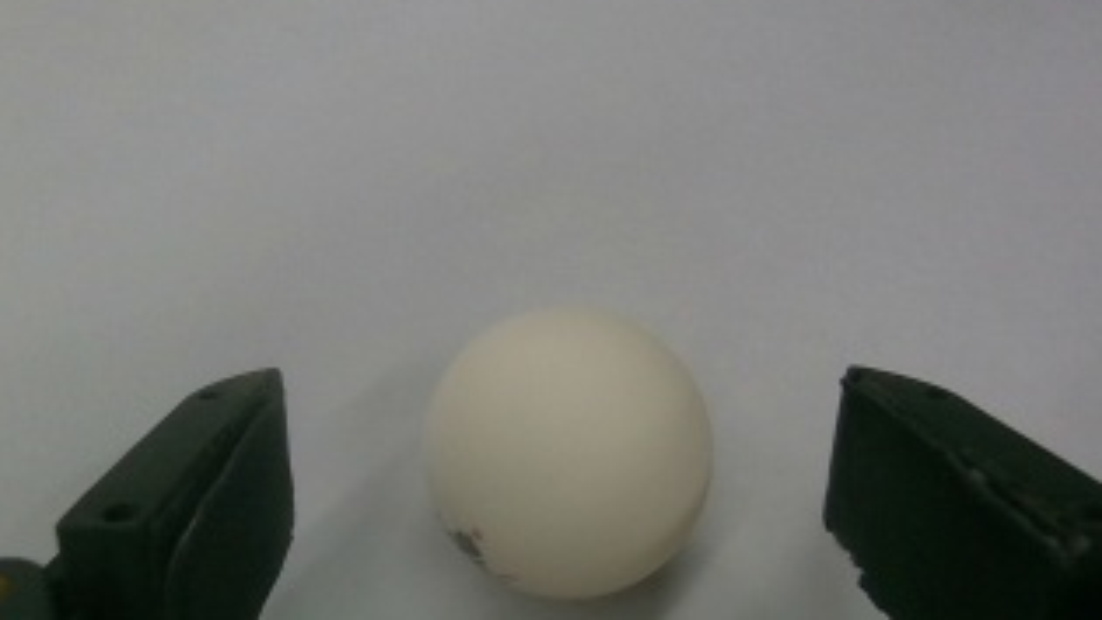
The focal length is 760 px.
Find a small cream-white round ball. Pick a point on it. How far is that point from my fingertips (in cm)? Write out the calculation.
Where the fingertips would meet: at (552, 411), depth ≈ 11.2 cm
Small cream-white round ball: at (571, 457), depth ≈ 9.0 cm
Ahead = object depth − fingertip depth = 9.0 − 11.2 = -2.2 cm
Right of the fingertips ≈ 0.0 cm
Down from the fingertips ≈ 0.4 cm
Straight-line distance = √(ahead² + right² + down²) = √((-2.2)² + 0.0² + 0.4²) = 2.2 cm
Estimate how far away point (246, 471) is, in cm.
7.9
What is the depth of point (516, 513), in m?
0.092
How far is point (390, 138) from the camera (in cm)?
17.6
